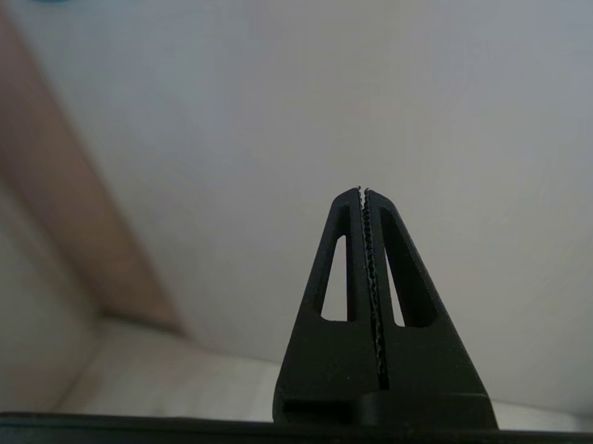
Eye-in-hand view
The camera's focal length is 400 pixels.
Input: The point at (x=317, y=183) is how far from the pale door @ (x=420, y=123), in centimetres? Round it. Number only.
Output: 16
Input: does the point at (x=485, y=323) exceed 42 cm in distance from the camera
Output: Yes.
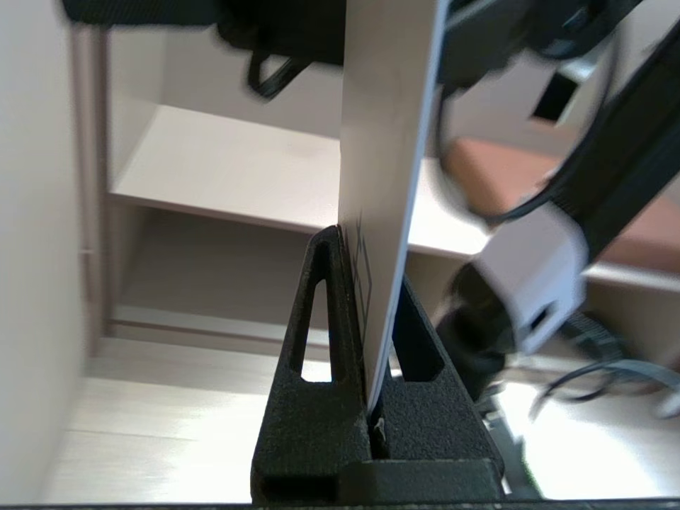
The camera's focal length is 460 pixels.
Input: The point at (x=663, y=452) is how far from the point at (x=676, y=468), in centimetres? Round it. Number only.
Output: 5
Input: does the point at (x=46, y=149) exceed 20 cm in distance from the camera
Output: Yes.
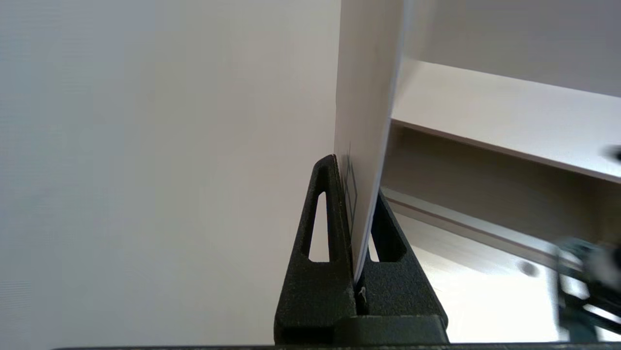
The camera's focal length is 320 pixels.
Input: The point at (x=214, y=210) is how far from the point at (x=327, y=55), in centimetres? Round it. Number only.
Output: 34
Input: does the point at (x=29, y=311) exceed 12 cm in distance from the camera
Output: Yes.
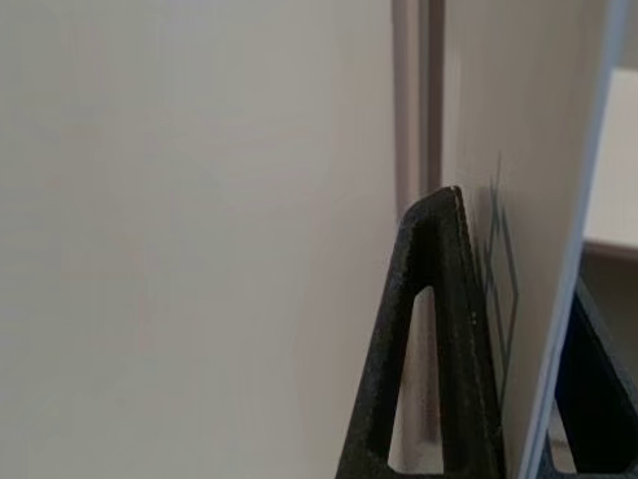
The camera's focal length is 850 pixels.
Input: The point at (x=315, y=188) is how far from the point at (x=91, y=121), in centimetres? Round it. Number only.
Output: 30
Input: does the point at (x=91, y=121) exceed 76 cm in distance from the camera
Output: No.
